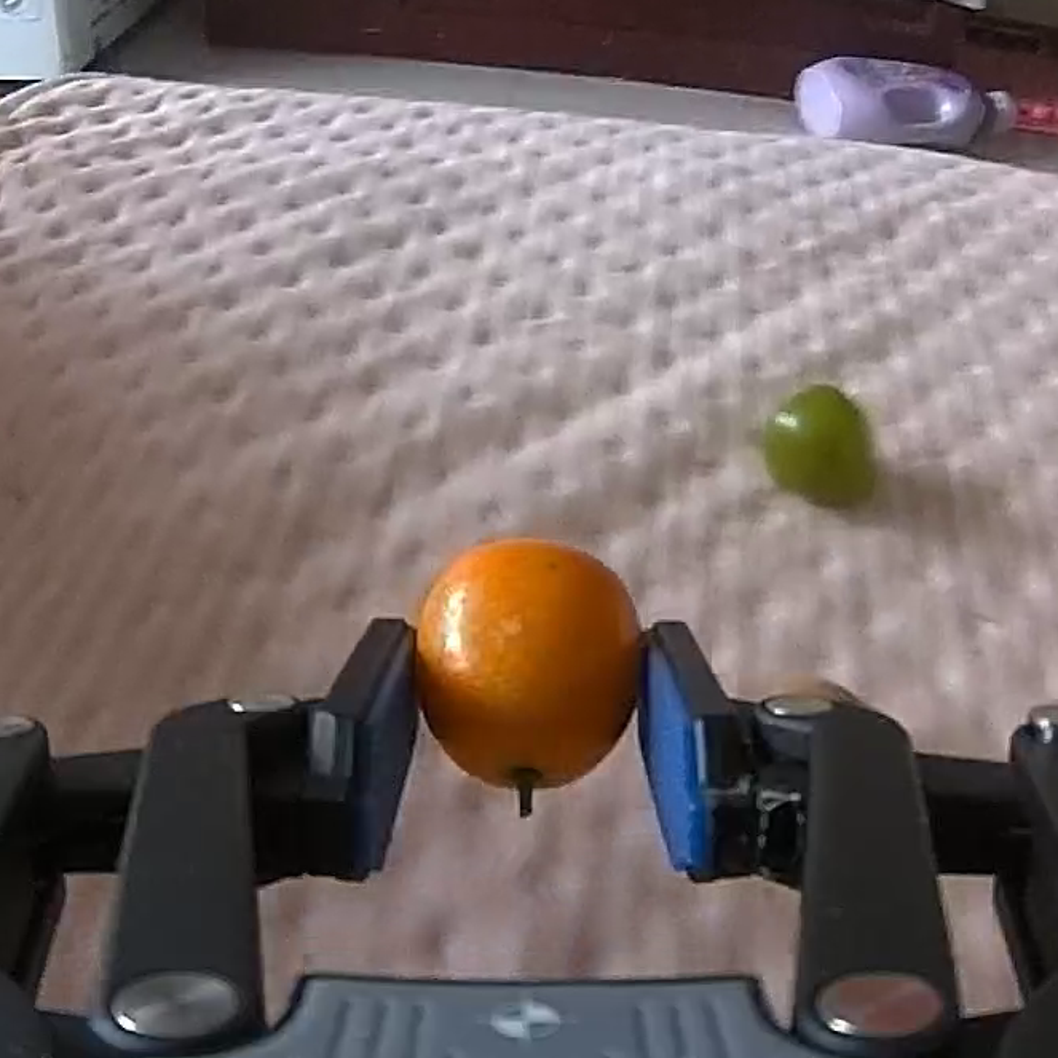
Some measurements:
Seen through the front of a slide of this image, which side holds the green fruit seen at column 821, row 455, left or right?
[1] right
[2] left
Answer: [1] right
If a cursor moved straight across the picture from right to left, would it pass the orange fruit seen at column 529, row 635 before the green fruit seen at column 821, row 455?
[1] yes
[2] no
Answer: [2] no
